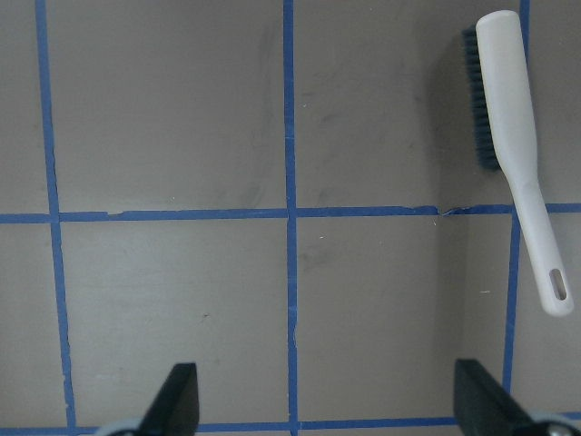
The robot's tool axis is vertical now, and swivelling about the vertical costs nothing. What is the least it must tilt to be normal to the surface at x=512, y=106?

approx. 6°

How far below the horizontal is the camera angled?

approx. 82°

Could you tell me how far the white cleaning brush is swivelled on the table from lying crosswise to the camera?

approx. 77°

